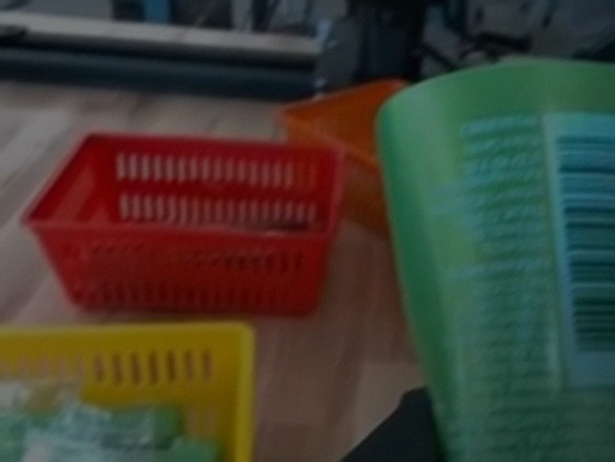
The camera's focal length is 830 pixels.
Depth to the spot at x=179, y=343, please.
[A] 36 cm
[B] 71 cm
[A]
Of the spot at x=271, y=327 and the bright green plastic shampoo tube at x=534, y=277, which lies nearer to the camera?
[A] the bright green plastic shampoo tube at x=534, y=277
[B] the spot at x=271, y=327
[A]
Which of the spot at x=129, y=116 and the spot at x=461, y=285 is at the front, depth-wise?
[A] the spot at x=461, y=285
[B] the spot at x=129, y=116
[A]
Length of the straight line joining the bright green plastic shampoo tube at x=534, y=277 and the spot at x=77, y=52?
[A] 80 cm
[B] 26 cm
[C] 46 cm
[A]
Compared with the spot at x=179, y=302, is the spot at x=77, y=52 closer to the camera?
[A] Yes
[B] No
[B]
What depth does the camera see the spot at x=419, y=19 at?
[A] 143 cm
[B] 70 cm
[B]
